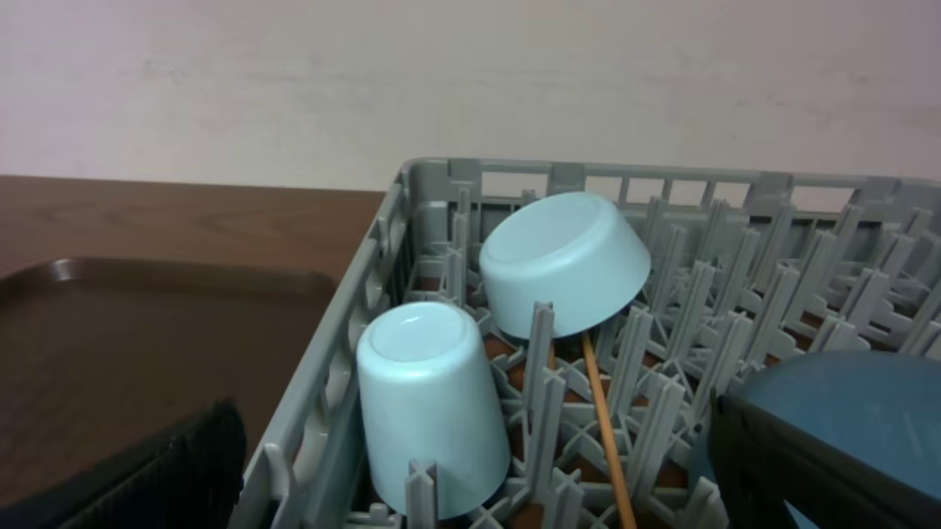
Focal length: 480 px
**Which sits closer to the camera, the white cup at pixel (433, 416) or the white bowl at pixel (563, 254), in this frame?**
white cup

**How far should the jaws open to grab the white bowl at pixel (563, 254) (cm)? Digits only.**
10.2

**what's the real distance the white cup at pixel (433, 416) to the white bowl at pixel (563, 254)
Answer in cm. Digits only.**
12.7

